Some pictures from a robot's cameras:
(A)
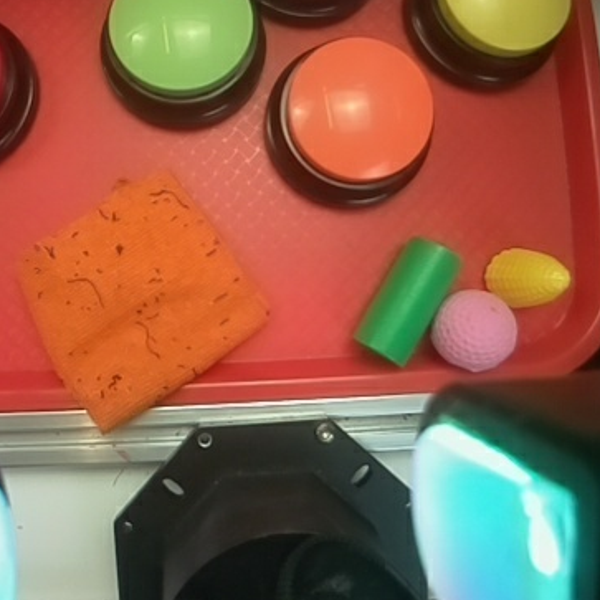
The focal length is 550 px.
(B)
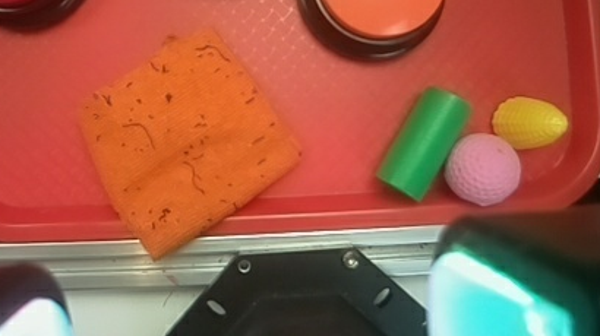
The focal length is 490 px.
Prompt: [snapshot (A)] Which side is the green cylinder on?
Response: right

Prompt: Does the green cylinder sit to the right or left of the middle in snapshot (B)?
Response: right

